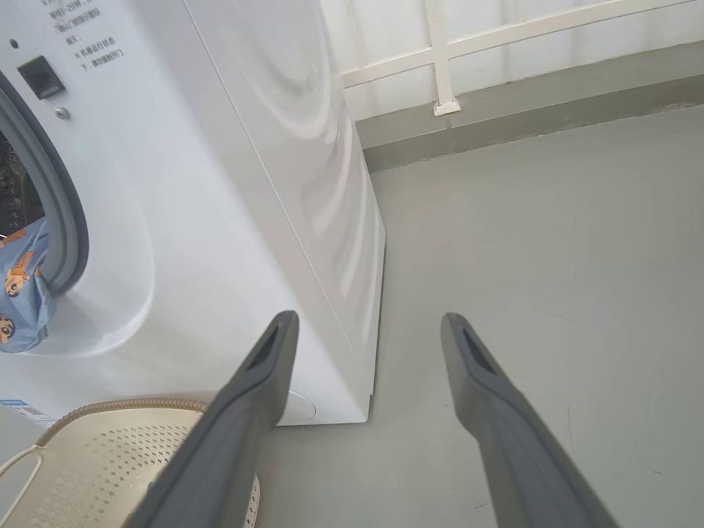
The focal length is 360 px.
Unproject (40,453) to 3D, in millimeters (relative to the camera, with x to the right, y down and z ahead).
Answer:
(-375, 229, 426)

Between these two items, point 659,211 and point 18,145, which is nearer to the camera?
point 18,145

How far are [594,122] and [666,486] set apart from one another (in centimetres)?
79.5

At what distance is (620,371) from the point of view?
412 millimetres

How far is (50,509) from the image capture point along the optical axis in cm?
41.9

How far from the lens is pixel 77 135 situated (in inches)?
9.52

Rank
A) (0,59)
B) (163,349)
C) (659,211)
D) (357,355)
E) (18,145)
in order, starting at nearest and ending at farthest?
1. (0,59)
2. (18,145)
3. (163,349)
4. (357,355)
5. (659,211)

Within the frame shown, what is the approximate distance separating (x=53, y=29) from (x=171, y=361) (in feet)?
1.01

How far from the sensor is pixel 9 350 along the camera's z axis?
1.189 ft

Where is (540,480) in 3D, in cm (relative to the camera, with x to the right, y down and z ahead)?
(3.2, 3.7, 6.0)

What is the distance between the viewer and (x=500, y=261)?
0.60 metres

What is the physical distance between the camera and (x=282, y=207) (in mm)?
302

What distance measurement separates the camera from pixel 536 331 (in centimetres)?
48.6

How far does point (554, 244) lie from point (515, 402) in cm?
60.3

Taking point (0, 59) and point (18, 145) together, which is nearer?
point (0, 59)

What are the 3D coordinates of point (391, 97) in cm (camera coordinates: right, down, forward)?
(11.0, -46.4, 100.4)

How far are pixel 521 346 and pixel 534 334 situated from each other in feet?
0.09

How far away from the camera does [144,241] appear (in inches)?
11.32

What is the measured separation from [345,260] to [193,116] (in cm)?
26.4

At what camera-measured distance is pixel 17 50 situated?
0.21 meters

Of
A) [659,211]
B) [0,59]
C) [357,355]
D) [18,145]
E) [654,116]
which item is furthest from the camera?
[654,116]

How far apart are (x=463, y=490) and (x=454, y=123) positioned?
2.609ft

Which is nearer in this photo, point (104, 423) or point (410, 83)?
point (104, 423)
